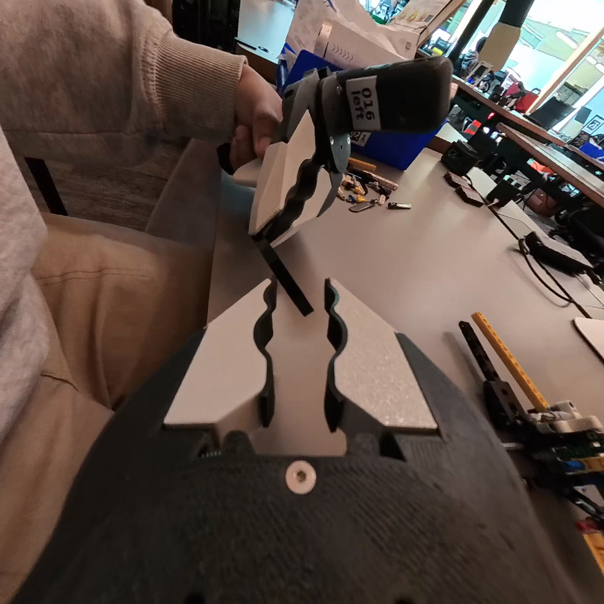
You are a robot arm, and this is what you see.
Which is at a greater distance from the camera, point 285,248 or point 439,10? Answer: point 439,10
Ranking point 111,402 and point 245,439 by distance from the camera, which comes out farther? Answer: point 111,402
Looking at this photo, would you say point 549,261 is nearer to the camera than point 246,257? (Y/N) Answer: N
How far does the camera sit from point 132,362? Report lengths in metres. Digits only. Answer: 0.214
